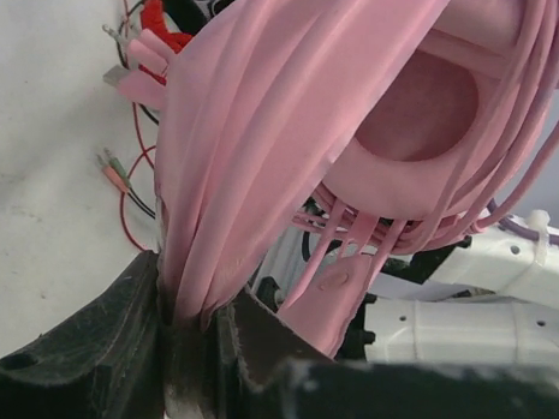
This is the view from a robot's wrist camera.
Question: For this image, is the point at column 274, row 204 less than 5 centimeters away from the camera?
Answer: no

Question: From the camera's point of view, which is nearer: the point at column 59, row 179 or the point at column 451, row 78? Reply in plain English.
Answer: The point at column 451, row 78, I think.

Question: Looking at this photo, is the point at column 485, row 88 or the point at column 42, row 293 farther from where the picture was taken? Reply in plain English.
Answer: It's the point at column 42, row 293.

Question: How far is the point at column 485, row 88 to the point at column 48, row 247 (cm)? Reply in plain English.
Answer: Best guess: 36.2 centimeters.

